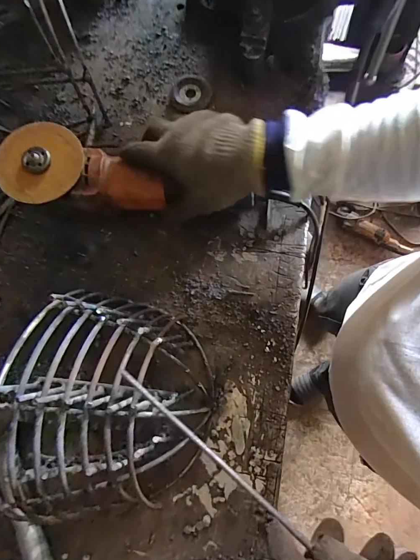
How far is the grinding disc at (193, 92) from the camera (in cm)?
46.4
